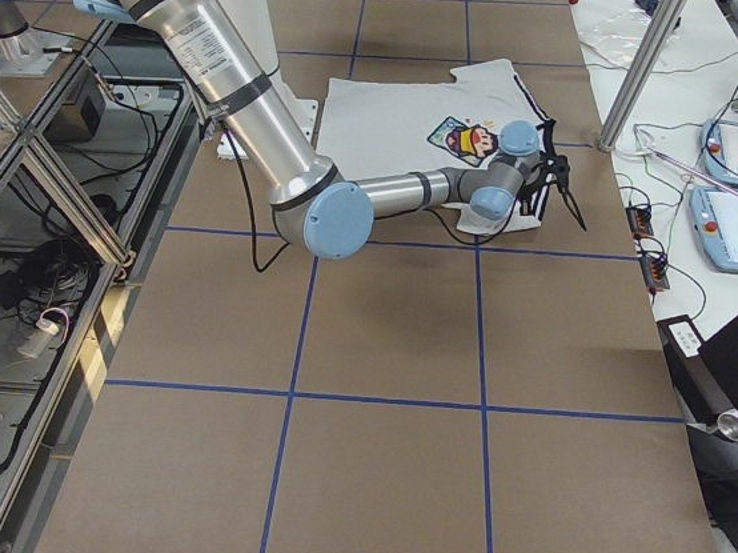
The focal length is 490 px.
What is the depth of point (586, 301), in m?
1.15
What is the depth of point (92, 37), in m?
1.85
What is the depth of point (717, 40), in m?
1.97
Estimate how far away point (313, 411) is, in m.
1.00
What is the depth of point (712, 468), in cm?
99.4
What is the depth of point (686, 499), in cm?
91.1
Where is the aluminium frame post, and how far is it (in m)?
(654, 43), 1.154 m
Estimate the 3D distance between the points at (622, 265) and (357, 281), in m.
0.65
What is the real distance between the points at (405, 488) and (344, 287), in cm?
46.2
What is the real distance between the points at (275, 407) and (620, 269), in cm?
86.8
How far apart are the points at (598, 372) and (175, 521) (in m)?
0.88
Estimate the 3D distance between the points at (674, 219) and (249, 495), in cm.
132.8
